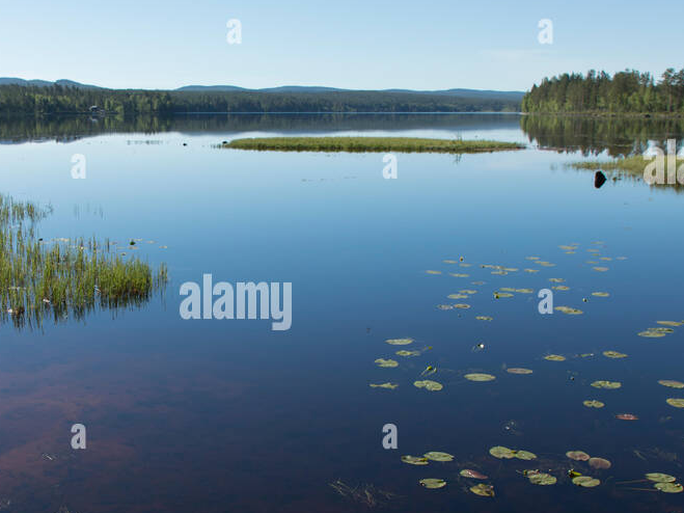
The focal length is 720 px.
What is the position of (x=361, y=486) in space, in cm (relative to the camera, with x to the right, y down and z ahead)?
(23, 271, 838)

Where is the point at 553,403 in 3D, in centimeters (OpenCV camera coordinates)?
(311, 222, 1116)

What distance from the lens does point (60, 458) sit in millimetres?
8628

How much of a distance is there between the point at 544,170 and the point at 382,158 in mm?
12574

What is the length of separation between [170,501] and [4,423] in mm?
3409

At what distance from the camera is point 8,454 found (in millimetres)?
8594

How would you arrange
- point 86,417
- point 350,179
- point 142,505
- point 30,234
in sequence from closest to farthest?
point 142,505, point 86,417, point 30,234, point 350,179

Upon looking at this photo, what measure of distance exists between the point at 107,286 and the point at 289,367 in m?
6.70

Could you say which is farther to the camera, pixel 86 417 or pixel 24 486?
pixel 86 417

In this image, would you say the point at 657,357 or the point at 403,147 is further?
the point at 403,147

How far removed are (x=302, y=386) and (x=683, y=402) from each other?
5.62 meters

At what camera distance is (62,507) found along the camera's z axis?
7.47 meters

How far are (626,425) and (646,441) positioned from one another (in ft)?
1.68

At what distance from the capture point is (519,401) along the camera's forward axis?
1119cm

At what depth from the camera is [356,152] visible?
61539 mm

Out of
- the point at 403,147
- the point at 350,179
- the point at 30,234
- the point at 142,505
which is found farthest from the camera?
the point at 403,147

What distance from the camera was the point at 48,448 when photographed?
29.2ft

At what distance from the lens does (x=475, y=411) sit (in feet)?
35.3

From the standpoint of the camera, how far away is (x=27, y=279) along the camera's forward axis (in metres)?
17.1

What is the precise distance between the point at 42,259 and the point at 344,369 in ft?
33.8

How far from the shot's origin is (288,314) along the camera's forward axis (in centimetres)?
1598

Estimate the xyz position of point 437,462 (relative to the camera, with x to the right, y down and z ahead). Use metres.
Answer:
(1.18, 2.58, 9.05)

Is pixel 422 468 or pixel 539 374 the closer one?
pixel 422 468
